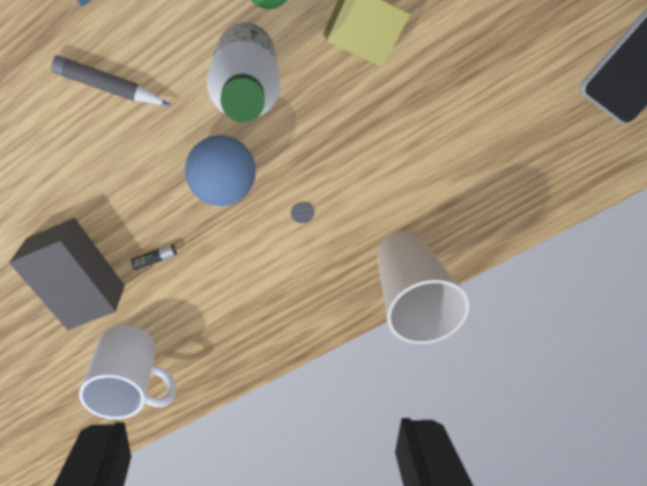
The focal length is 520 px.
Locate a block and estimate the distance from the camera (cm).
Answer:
(365, 24), 43.2 cm

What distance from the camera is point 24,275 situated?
501 millimetres

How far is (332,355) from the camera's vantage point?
179.0 cm

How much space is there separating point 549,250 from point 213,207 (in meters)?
1.376

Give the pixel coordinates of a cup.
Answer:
[422,303]

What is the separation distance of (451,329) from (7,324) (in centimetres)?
50.6

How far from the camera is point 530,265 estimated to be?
167.4cm

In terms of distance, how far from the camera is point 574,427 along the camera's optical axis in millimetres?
2138

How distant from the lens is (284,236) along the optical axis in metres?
0.567

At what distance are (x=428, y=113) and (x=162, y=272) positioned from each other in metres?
0.331

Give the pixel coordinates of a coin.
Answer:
(302,212)

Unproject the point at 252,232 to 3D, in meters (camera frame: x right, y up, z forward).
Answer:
(-0.078, 0.012, 0.560)

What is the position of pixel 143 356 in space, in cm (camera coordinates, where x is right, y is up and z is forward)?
(-21.0, -13.3, 58.9)

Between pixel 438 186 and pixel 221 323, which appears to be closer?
pixel 438 186

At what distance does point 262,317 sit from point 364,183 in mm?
208

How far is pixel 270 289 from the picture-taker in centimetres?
60.4

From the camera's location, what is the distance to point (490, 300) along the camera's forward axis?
1.732 meters

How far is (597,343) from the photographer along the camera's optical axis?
1.892 meters

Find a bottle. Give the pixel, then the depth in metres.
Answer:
(244, 73), 0.351 metres

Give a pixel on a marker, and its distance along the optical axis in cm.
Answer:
[103, 80], 44.2 cm
